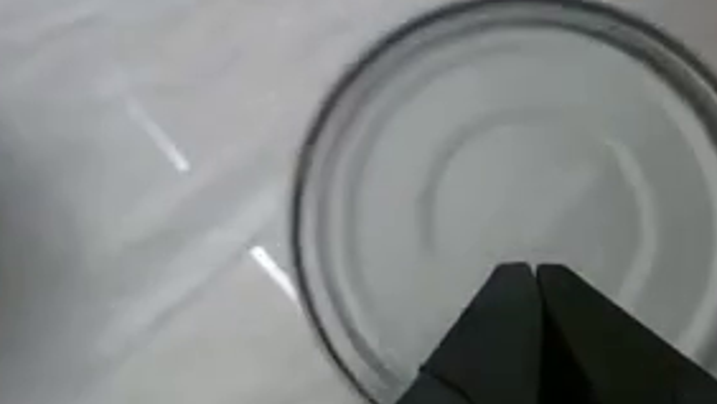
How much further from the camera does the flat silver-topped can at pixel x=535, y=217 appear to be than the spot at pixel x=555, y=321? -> 90 mm
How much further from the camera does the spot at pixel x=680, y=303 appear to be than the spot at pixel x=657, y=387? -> 101 mm
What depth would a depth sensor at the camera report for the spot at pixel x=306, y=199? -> 178 mm
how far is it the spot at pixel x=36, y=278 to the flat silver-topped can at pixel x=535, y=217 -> 104 mm
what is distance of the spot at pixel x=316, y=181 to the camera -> 178 mm
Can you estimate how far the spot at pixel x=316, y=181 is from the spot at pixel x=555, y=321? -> 100 mm
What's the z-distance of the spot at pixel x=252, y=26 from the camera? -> 188 mm
